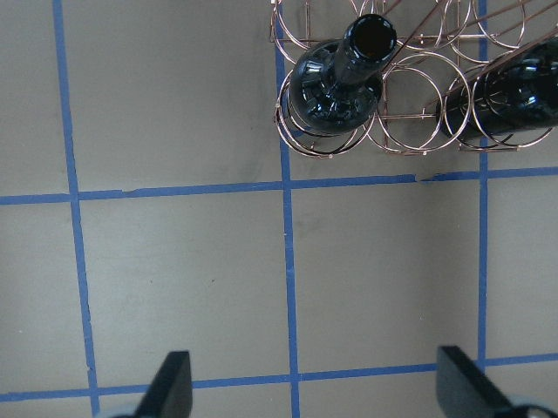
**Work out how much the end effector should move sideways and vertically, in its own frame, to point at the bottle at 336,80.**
It's 2.5 cm to the right and 13.4 cm up in the gripper's frame.

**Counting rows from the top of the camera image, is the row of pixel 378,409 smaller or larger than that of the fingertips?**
The row number is larger for pixel 378,409.

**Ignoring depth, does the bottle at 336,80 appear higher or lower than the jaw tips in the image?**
In the image, the bottle at 336,80 appears higher than the jaw tips.

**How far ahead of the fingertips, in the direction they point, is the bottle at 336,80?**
12.4 cm or so.

